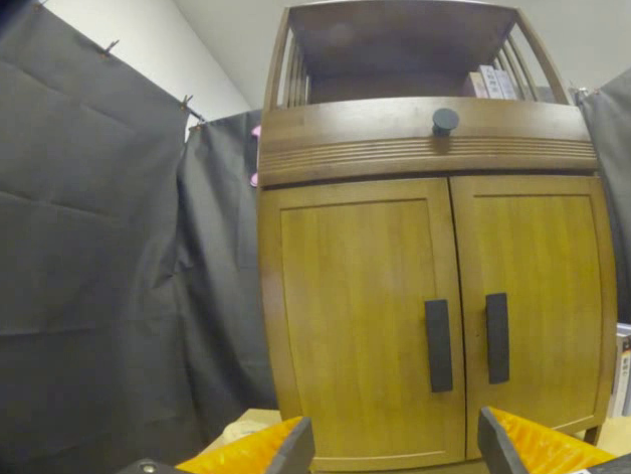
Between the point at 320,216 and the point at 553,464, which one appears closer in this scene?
the point at 553,464

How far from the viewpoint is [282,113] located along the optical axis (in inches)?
14.54

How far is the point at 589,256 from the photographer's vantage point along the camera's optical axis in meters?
0.278

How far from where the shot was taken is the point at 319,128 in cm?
36.0

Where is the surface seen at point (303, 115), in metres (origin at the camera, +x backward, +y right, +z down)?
(-0.365, -0.020, -0.165)

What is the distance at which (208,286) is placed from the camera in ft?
2.730

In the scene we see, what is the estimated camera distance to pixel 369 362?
0.317 m

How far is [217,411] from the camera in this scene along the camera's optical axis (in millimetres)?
790

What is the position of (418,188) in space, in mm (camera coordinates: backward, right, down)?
(-330, 109, -60)

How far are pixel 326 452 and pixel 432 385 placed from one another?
6.46 inches

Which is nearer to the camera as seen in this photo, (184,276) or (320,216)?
(320,216)

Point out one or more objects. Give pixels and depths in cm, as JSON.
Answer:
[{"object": "shoe cabinet", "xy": [435, 147], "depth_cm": 33.2}]

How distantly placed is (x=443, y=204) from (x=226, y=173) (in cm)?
68.7

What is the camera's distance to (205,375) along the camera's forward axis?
2.661ft

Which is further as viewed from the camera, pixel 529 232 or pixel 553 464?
pixel 529 232

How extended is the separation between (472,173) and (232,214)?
2.149 feet

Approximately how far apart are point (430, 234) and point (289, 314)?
179 millimetres

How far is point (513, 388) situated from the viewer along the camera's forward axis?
10.85 inches
